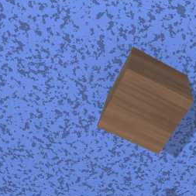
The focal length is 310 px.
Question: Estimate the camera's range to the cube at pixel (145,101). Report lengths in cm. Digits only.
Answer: 19.1

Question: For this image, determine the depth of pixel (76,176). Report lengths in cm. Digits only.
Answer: 28.3

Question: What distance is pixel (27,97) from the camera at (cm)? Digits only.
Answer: 25.6

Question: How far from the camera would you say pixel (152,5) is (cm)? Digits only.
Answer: 20.9

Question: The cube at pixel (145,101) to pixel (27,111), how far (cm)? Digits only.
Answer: 11.0

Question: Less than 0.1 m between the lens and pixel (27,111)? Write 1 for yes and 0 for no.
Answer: 0

